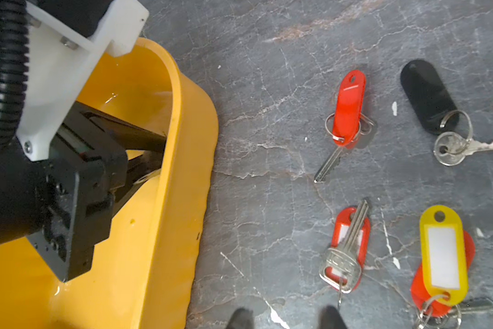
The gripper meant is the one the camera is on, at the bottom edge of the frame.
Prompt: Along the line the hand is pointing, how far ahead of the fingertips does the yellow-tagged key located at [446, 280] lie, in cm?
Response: 5.6 cm.

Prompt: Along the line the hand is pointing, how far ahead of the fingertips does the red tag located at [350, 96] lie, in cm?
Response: 13.1 cm.

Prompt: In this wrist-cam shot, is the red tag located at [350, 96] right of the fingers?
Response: Yes.

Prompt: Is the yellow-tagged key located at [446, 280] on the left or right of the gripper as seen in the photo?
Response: Right.

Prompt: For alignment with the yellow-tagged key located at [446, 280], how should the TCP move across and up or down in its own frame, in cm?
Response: 8.6 cm right, 5.1 cm down.

